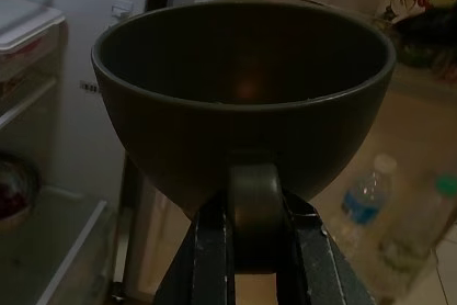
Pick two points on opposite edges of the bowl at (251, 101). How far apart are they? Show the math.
Real size ≈ 7.7 cm
Edges: (112, 124), (390, 79)
Size in the image = √((390 - 112)² + (124 - 79)²) = 282 px
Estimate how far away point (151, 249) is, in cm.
80.6
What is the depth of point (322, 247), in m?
0.080
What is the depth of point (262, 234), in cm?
9.1
